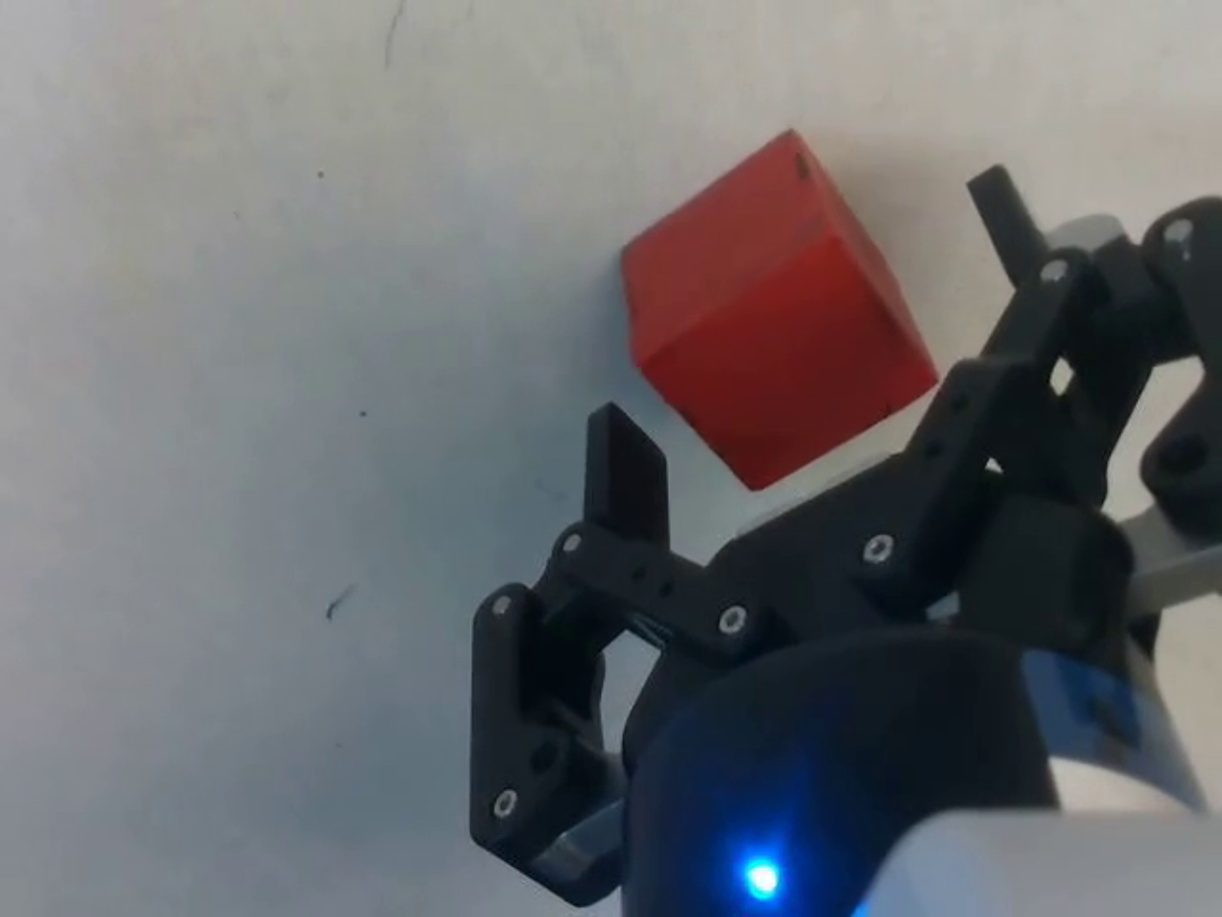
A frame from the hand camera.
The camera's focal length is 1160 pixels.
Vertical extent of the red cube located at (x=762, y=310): 2.1 inches.
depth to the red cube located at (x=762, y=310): 9.2 inches.
